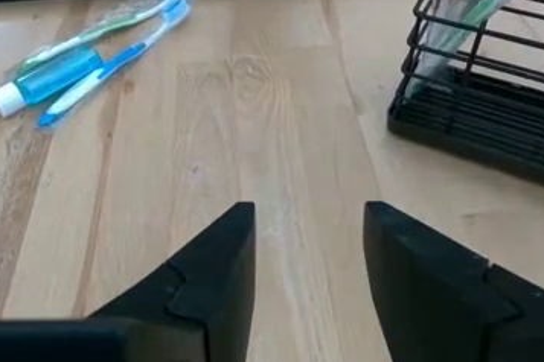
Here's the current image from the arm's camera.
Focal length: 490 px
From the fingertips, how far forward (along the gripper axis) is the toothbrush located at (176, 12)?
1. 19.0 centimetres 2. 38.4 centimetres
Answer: 2.
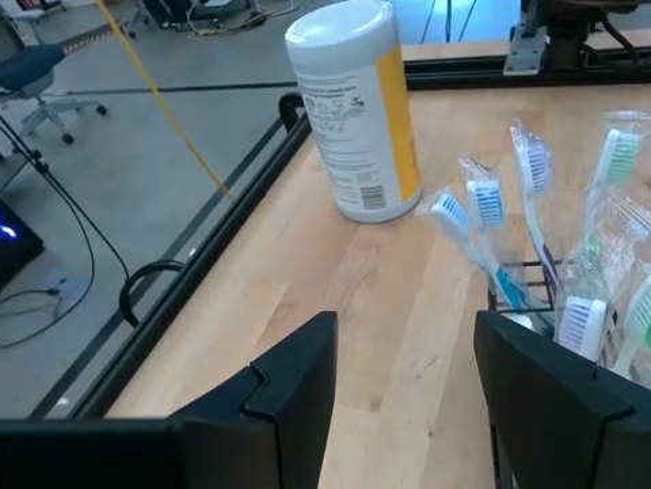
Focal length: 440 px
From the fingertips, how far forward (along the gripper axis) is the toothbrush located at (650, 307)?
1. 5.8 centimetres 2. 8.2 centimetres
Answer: 1.
